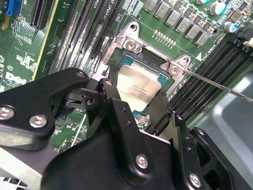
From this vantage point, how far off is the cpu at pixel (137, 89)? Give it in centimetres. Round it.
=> 15 centimetres.
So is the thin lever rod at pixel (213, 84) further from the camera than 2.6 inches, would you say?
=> Yes
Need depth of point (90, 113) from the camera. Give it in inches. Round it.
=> Depth: 4 inches.
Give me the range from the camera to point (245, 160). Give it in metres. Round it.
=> About 0.13 metres from the camera.
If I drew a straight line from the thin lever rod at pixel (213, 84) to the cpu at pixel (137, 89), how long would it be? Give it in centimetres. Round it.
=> Looks like 6 centimetres.
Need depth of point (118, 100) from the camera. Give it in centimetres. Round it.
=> That's 9 centimetres.
